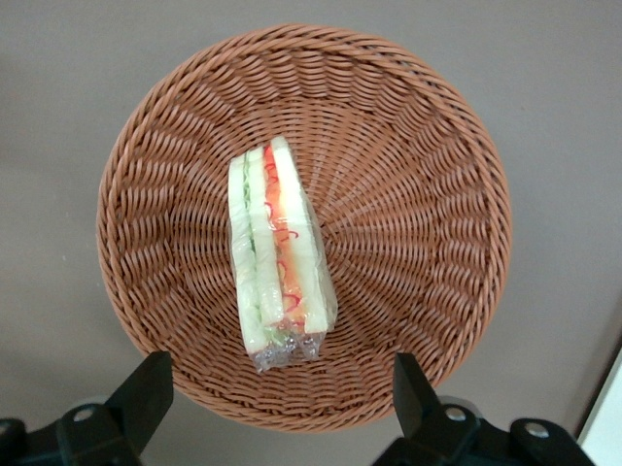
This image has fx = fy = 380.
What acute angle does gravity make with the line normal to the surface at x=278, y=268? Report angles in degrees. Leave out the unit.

44

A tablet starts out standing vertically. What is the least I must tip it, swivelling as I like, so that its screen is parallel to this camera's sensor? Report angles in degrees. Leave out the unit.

80

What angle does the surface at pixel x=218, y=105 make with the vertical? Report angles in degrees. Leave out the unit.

29

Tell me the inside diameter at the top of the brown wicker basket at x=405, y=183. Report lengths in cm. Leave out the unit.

27.1

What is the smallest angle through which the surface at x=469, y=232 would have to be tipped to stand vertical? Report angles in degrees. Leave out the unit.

25

